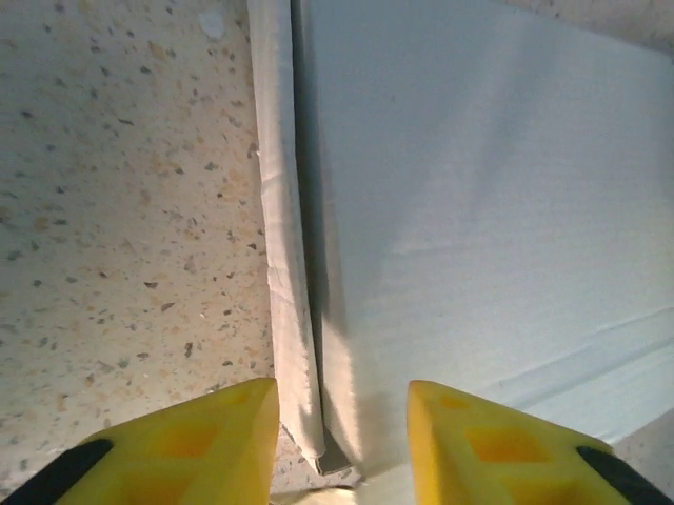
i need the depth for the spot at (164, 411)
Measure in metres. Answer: The spot at (164, 411) sits about 0.073 metres away.
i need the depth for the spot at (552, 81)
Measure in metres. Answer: The spot at (552, 81) sits about 0.187 metres away.
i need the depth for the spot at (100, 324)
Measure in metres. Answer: The spot at (100, 324) sits about 0.107 metres away.
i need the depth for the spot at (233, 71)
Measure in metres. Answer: The spot at (233, 71) sits about 0.121 metres away.
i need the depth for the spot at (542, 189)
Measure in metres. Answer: The spot at (542, 189) sits about 0.187 metres away.
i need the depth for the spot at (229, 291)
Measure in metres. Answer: The spot at (229, 291) sits about 0.124 metres away.
